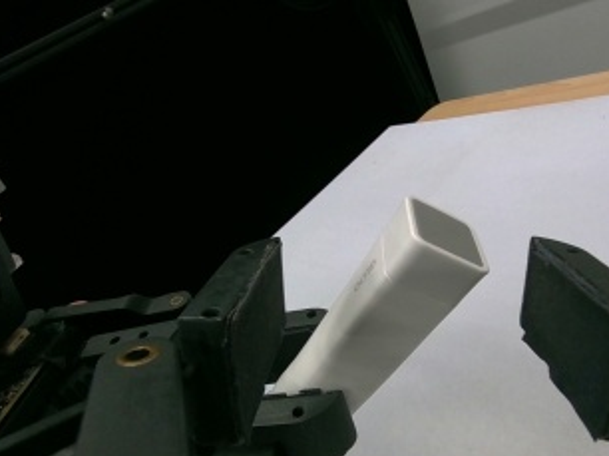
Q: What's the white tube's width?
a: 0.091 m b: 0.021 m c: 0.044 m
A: b
